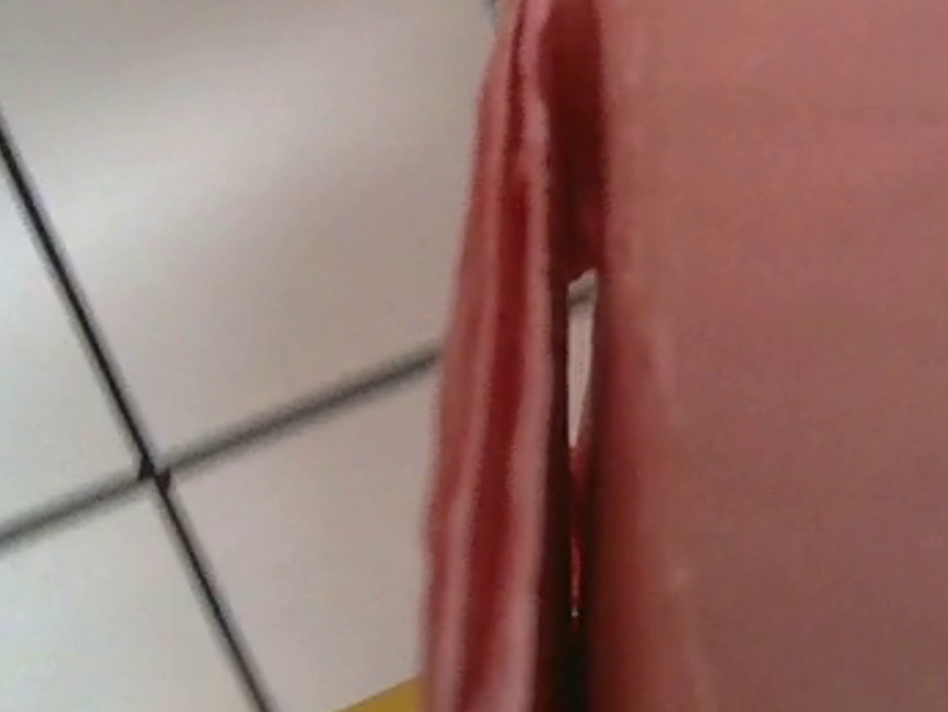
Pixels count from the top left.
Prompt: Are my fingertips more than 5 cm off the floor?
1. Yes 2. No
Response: 1

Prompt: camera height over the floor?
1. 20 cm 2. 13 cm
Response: 1

